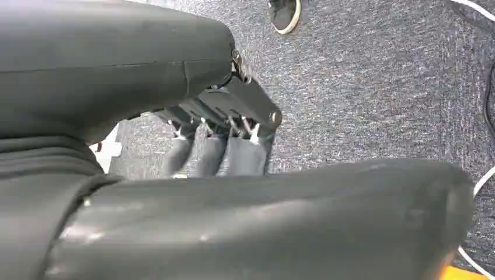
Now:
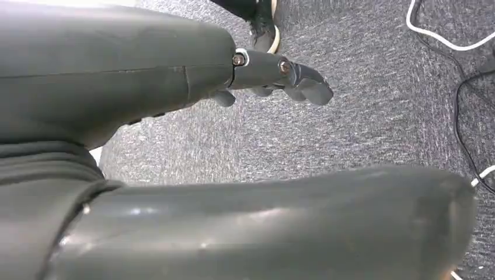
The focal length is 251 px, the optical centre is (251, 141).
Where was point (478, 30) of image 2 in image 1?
out of view
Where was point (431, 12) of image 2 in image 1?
out of view
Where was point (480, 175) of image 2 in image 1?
out of view
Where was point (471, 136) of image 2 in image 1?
out of view
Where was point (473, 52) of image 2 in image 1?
out of view
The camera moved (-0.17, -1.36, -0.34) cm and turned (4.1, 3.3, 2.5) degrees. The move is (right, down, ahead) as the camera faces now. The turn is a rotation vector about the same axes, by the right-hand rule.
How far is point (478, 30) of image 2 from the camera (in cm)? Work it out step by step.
In image 1: out of view, so can't triangulate
Depth ≈ 33.7 cm
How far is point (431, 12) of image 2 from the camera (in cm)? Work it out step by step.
In image 1: out of view, so can't triangulate
Depth ≈ 36.8 cm
